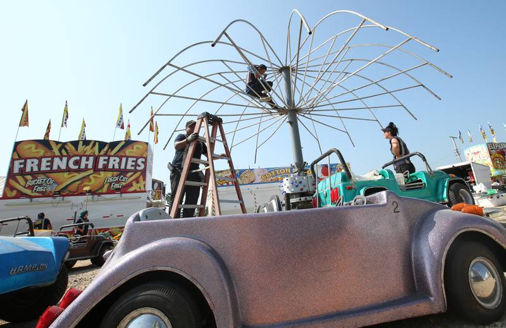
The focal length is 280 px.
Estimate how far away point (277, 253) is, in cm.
203.3
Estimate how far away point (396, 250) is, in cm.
219.3
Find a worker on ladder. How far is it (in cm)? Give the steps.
Position in the image: (194, 169)
Edge pixels: (184, 217), (190, 119)
Size in pixels = √((190 - 184)² + (217 - 119)²) = 98 px
Real size ≈ 143.9 cm
Distance = focal length · real size / size in pixels = 280 · 143.9 / 98 = 411.1 cm
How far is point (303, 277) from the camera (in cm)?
202.9
